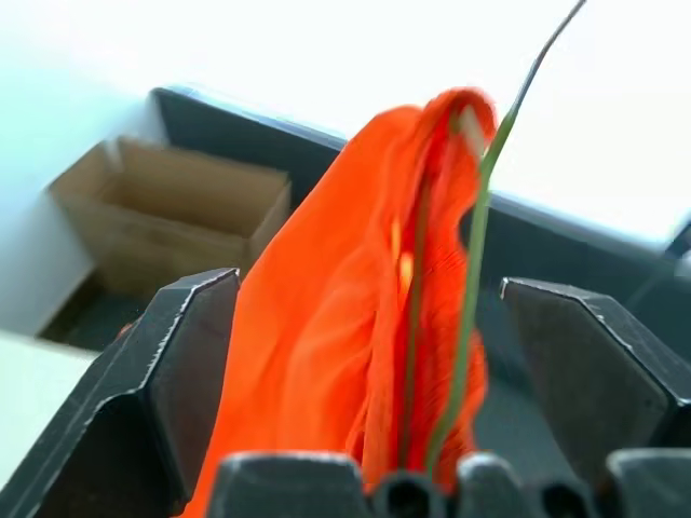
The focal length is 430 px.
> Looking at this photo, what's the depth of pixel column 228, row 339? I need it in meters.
Somewhere near 0.092 meters.
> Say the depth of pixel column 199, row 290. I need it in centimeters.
Approximately 7.8 centimeters.
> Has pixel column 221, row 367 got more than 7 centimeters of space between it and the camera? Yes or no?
Yes.
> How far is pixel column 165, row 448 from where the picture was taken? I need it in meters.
I'd say 0.063 meters.
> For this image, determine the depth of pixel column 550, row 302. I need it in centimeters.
8.6 centimeters from the camera.
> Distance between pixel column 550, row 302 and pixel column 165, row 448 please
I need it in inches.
Roughly 2.9 inches.
